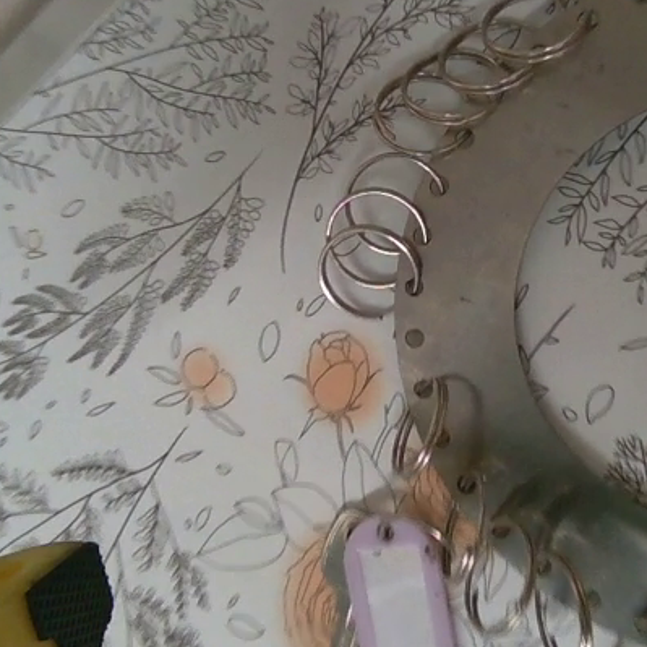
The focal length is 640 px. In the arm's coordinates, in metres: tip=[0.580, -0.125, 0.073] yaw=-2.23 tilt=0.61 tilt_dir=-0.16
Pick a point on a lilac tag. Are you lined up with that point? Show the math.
Lilac tag: at (398, 602)
Where the gripper would land, going straight down: (472, 503)
Gap right in the picture: about -0.017 m
Gap up in the picture: about -0.022 m
Picture right, in the arm's axes = (cos(yaw), sin(yaw)) = (cos(-2.23), sin(-2.23)) = (-0.612, -0.790)
Picture up, in the arm's axes = (-sin(yaw), cos(yaw)) = (0.790, -0.612)
Move = gap right * picture right + gap up * picture up = -0.017 * (-0.612, -0.790) + (-0.022) * (0.790, -0.612) = (-0.007, 0.027) m
New position = tip + move = (0.580, -0.125) + (-0.007, 0.027) = (0.573, -0.098) m
Length of the move = sqrt((-0.007)^2 + 0.027^2) = 0.028 m
Lined up (within 0.02 m)? 0.028 >= 0.02, so no
